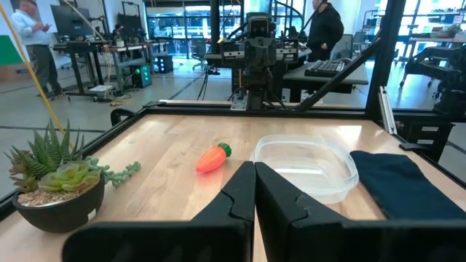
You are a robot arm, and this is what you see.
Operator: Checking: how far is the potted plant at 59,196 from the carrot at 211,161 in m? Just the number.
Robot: 0.236
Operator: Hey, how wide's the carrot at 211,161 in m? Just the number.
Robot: 0.040
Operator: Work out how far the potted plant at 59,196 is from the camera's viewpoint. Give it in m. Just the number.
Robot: 0.293
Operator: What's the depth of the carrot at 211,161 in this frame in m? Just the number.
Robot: 0.448
